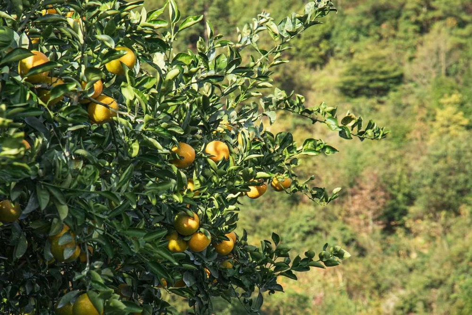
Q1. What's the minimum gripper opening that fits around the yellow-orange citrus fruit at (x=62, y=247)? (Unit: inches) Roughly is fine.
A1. about 3 inches

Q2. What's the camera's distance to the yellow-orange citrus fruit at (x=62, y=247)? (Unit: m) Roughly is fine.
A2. about 1.89 metres

